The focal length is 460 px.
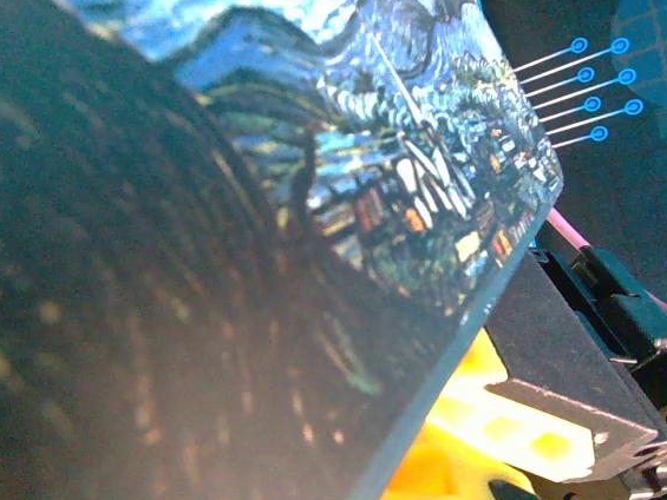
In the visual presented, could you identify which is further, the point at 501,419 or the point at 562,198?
the point at 562,198

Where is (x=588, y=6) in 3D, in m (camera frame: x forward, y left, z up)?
(0.568, -0.308, 0.295)

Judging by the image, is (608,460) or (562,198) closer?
(608,460)

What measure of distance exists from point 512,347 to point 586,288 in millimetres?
61

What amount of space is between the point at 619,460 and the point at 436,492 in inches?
2.52

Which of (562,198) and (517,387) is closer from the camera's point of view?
(517,387)

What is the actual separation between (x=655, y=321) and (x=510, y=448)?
58 mm

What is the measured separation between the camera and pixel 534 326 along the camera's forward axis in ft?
0.320

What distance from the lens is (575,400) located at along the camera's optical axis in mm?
87

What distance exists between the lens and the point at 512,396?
86mm

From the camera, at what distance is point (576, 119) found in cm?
58.6

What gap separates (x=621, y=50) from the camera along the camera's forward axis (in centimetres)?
55.4

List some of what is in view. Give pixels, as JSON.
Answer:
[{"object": "box", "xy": [293, 212]}]

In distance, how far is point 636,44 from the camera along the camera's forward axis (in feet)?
1.792

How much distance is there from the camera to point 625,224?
1.866 feet

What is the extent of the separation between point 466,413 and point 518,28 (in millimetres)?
649

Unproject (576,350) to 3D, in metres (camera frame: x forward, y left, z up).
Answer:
(0.098, -0.051, -0.021)

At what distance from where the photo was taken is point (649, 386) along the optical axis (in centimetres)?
11.7
